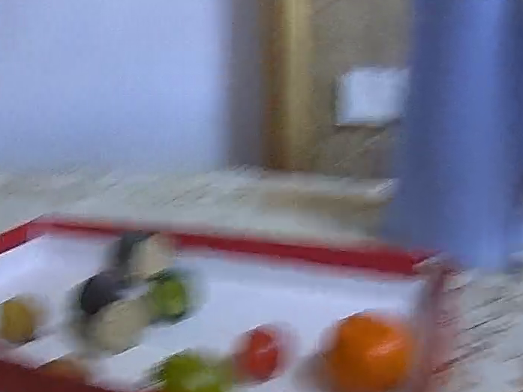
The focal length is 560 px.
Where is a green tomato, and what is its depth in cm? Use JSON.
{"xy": [192, 378], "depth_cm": 23.0}
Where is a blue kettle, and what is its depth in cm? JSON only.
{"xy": [505, 115], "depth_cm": 37.6}
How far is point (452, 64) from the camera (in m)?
0.384
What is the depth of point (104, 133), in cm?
107.1
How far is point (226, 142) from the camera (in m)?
1.066
